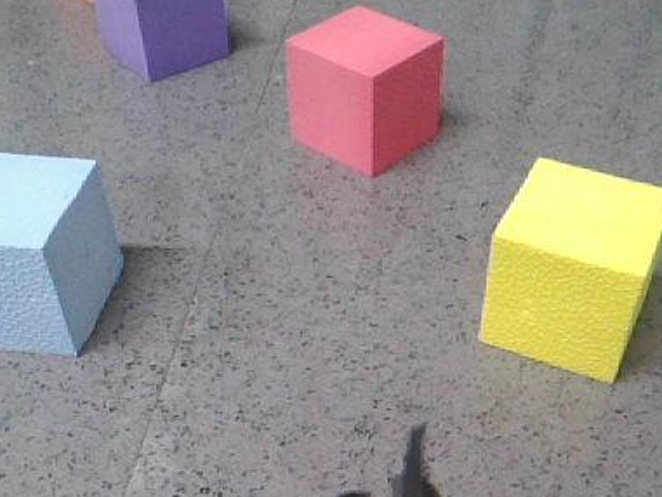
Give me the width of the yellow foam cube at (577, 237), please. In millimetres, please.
61 mm
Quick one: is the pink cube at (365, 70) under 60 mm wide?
No
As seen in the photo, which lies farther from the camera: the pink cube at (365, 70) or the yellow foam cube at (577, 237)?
The pink cube
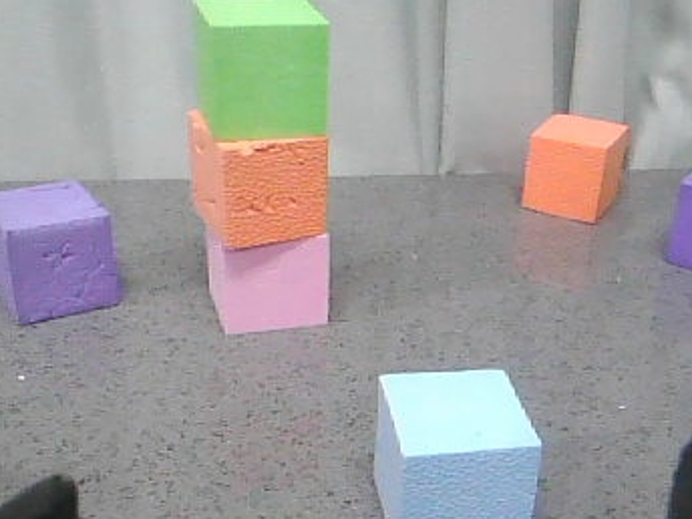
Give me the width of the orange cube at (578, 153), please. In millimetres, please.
72 mm
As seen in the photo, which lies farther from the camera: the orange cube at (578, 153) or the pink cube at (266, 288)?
The orange cube
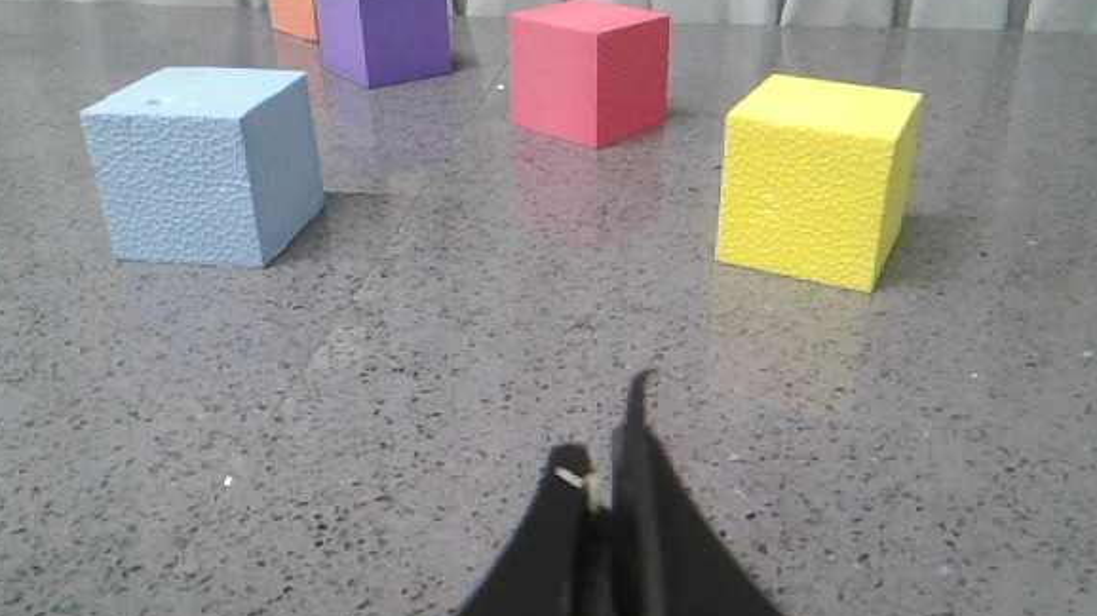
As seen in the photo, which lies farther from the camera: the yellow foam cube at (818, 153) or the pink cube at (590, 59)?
The pink cube
